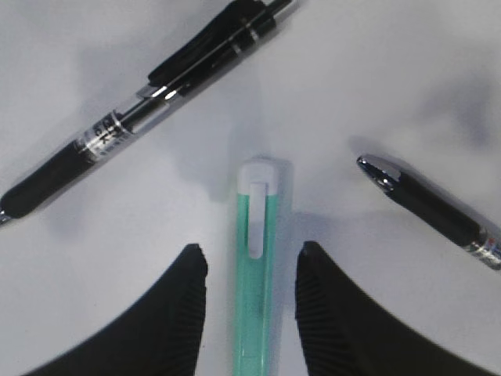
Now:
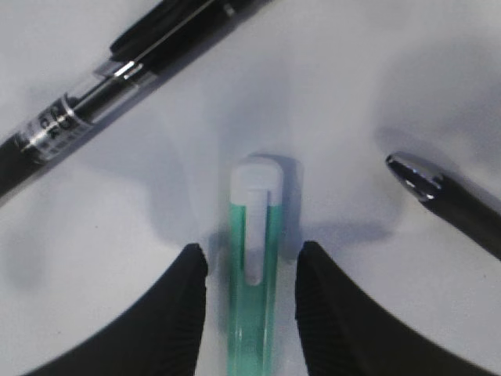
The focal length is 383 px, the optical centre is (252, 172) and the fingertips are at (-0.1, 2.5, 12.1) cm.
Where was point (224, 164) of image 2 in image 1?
[232, 165]
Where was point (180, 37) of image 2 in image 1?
[201, 68]
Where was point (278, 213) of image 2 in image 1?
[274, 200]
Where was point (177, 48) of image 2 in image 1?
[198, 76]
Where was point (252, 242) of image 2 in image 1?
[254, 223]
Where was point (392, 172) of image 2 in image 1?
[362, 170]
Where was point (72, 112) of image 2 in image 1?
[119, 123]
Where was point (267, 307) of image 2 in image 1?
[266, 279]
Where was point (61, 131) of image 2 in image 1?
[110, 138]
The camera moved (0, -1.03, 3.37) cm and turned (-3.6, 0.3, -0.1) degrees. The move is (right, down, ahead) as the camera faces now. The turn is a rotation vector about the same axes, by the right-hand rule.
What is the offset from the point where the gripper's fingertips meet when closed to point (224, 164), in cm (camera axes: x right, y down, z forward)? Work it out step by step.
Match in image 1: (232, 165)
Lens distortion: small
With the camera's turn undone = (232, 165) rotated by (3.6, -0.3, 0.1) degrees = (230, 141)
Shift in y = 141 - 164 = -23 px
Pixels from centre = 141 - 172 = -31 px
Depth = (focal length * move down - pixels from centre * move ahead) / shift = (383 * (-1.03) - (-31) * 3.37) / (-23) = (-394.49 - (-104.47)) / (-23) = -290.02 / (-23) = 12.6 cm
Right of the camera = (x - centre x) * depth / focal length = (224 - 252) * 12.6 / 383 = -0.9 cm
Down from the camera = (y - centre y) * depth / focal length = (164 - 172) * 12.6 / 383 = -0.3 cm
Offset = (right, down, depth) - fingertips = (-0.9, -0.3, 12.6) - (-0.1, 2.5, 12.1) = (-0.8, -2.8, 0.5) cm
Between the fingers? no
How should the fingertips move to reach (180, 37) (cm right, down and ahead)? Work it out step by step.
Match in image 1: (201, 68)
Lens distortion: small
With the camera's turn undone = (201, 68) rotated by (3.6, -0.3, 0.1) degrees = (198, 41)
Shift in x = 198 - 180 = 18 px
Pixels from centre = 198 - 252 = -54 px
Depth = (focal length * move right - pixels from centre * move ahead) / shift = (383 * 0 - (-54) * 3.37) / 18 = (0 - (-181.98)) / 18 = 181.98 / 18 = 10.1 cm
Right of the camera = (x - centre x) * depth / focal length = (180 - 252) * 10.1 / 383 = -1.9 cm
Down from the camera = (y - centre y) * depth / focal length = (37 - 172) * 10.1 / 383 = -3.6 cm
Offset = (right, down, depth) - fingertips = (-1.9, -3.6, 10.1) - (-0.1, 2.5, 12.1) = (-1.8, -6.1, -2.0) cm
Between the fingers? no
